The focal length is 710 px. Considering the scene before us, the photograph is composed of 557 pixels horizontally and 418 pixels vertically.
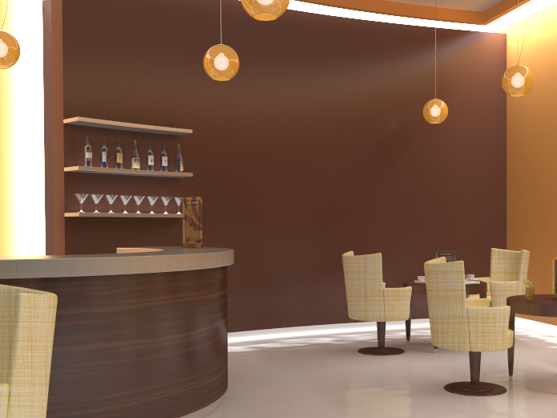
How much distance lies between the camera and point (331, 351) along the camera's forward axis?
7.20 m

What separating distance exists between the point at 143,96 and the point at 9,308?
4.43 metres

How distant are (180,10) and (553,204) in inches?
187

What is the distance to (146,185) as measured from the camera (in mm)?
7387

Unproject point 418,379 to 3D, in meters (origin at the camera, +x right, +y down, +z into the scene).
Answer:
(1.16, 1.41, 5.75)

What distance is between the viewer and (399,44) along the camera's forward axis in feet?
29.2

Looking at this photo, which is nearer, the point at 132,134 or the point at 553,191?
the point at 132,134

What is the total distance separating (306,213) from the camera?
841 cm

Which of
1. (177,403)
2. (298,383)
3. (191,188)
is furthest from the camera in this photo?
(191,188)

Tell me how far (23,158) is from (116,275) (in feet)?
12.2

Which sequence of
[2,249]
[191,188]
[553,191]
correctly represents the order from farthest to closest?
[553,191]
[191,188]
[2,249]

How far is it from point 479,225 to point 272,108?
3.13 m

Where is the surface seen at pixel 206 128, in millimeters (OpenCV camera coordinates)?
(-777, -866, 7828)

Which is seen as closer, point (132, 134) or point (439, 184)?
point (132, 134)

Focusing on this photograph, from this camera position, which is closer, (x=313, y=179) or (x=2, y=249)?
(x=2, y=249)

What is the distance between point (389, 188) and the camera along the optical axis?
8802 mm

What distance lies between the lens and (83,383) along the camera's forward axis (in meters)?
3.98

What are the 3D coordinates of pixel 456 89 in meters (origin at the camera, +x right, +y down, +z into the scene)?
(2.29, -1.54, 9.09)

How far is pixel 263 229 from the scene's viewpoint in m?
8.15

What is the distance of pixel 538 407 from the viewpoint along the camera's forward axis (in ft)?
15.7

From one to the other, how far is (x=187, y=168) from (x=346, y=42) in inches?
102

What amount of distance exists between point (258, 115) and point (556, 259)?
3846 millimetres

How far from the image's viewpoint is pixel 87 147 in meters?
6.79
